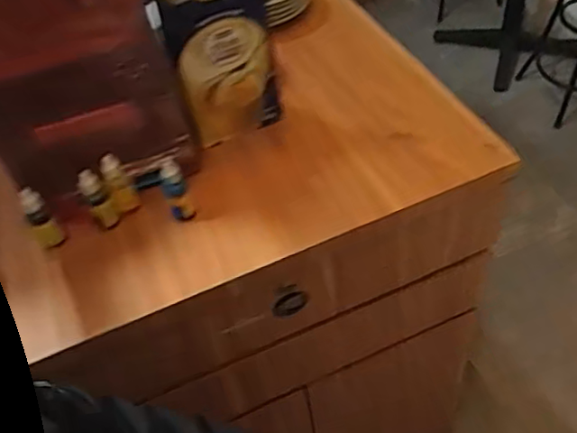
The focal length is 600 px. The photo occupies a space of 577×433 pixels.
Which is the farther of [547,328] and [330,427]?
[547,328]

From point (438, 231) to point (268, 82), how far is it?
0.294 meters

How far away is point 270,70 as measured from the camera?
2.502ft

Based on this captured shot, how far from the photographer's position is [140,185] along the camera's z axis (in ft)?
2.461

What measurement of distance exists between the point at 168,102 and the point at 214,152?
0.120 meters

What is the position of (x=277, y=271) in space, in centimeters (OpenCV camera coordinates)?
(-1.3, 6.2, 68.2)

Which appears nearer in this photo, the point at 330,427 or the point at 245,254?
the point at 245,254

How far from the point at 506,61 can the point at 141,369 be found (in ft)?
7.725

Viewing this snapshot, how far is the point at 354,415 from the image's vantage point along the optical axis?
1.031 m

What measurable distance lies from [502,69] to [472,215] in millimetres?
1941

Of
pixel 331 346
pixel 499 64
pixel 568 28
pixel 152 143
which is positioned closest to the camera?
pixel 152 143

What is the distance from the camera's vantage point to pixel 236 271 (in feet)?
2.140

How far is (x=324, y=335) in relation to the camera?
2.966ft

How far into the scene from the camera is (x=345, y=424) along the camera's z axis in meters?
1.045

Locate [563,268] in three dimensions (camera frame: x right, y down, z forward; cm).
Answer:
(85.0, 16.0, 184.6)

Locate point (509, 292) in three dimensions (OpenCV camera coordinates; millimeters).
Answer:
(685, 236, 1847)

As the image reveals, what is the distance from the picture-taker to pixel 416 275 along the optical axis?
832 mm

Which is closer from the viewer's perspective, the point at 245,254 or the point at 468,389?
the point at 245,254

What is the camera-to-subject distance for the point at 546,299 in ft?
5.949

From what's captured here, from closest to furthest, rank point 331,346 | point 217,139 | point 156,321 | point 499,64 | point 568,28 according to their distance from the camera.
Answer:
point 156,321 < point 217,139 < point 331,346 < point 568,28 < point 499,64

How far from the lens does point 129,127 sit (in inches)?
27.54

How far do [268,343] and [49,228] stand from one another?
0.305m

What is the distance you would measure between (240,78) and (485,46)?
7.139 feet
